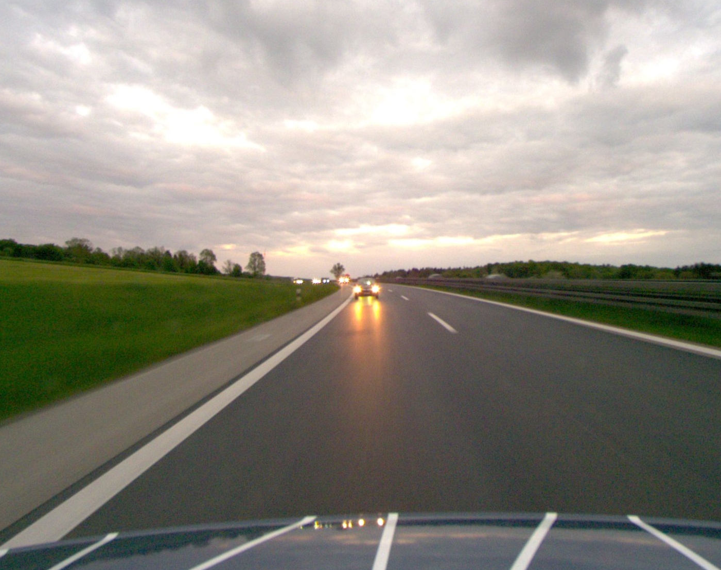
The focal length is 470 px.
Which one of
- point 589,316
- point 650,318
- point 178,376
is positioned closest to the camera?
point 178,376

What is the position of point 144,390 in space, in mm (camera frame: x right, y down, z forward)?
(-3312, 1621, 7574)

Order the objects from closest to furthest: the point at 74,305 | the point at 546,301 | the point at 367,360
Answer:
the point at 367,360 → the point at 74,305 → the point at 546,301

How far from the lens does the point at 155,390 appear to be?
7539 millimetres

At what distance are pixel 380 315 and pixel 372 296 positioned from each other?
14114 millimetres

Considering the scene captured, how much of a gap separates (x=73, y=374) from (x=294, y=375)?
3295 millimetres

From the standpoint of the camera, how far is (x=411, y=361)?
896 centimetres

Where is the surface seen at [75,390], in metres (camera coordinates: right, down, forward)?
(-4.09, 1.52, 7.14)

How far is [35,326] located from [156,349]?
10.5 ft

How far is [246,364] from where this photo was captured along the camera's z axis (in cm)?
943

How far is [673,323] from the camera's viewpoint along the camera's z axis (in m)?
10.8

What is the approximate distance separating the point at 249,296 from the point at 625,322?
62.5 feet

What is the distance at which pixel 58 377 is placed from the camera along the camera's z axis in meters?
7.19

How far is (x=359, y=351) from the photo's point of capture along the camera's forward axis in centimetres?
1044

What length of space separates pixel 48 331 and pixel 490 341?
10.2m

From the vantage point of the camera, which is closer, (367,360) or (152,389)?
(152,389)

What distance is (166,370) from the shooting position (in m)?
9.16

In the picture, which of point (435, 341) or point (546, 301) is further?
point (546, 301)

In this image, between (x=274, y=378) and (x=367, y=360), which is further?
(x=367, y=360)

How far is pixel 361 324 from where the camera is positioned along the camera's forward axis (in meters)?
16.2

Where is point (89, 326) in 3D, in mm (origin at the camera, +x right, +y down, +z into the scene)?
(-6717, 1014, 12295)

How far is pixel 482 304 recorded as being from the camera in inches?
955

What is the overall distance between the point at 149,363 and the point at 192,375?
50.7 inches
